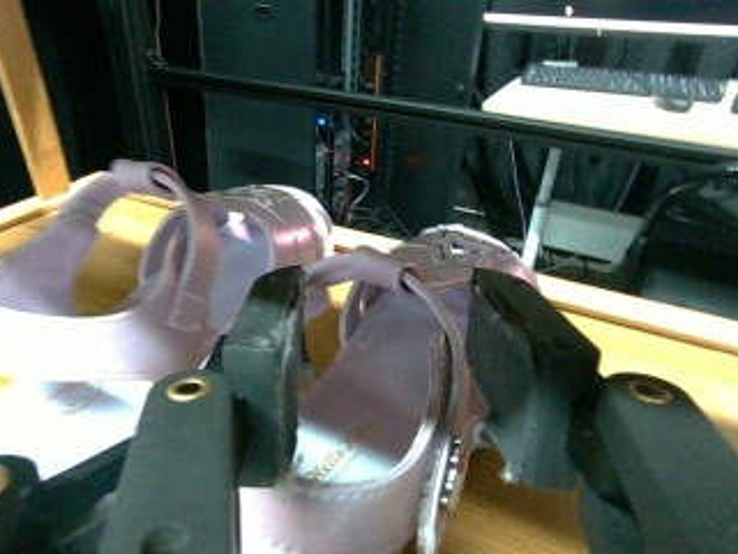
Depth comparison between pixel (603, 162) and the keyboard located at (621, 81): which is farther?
pixel (603, 162)

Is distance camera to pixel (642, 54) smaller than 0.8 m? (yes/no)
no

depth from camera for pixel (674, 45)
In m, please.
about 1.61 m

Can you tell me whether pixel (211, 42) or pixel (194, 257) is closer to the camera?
pixel (194, 257)

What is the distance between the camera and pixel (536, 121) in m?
about 0.92 m

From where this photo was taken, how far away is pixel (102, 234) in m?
about 0.28 m

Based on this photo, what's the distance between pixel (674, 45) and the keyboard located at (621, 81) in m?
about 0.55 m

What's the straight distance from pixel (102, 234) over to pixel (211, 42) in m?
about 1.28 m

